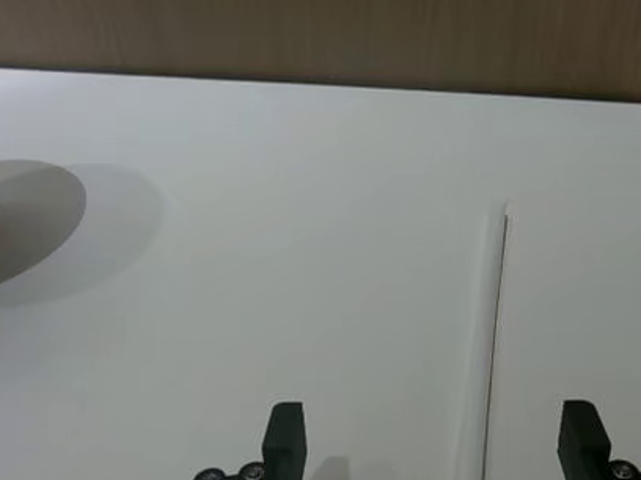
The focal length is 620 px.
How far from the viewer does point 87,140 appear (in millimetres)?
353

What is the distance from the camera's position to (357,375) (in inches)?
8.71

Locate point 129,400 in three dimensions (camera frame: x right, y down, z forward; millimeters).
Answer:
(-66, 56, 219)

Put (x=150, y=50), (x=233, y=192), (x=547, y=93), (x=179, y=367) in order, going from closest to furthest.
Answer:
(x=179, y=367) < (x=233, y=192) < (x=547, y=93) < (x=150, y=50)

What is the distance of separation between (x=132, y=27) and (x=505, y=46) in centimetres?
21.4

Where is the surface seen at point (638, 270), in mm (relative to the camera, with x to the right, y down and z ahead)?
(136, 13, 251)

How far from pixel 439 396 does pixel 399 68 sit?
8.56 inches

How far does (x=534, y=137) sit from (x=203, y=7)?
198 mm

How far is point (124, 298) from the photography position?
0.848ft

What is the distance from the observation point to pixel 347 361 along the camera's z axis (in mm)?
226

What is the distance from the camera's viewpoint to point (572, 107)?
0.35 metres

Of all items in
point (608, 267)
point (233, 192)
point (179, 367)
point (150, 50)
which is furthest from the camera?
point (150, 50)

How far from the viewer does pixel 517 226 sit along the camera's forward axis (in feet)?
0.91

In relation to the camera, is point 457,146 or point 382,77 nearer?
point 457,146

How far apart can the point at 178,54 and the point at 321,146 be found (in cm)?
11.8

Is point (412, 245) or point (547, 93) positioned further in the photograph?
point (547, 93)

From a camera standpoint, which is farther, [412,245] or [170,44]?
[170,44]

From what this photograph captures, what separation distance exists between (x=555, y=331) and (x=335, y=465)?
10.0 centimetres

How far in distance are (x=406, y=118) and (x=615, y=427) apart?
0.689ft

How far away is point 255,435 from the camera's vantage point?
0.674ft

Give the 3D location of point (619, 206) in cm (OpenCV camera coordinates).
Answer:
(14.2, -1.6, 28.3)

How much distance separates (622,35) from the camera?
32.2 cm

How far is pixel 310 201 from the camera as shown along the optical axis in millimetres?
301
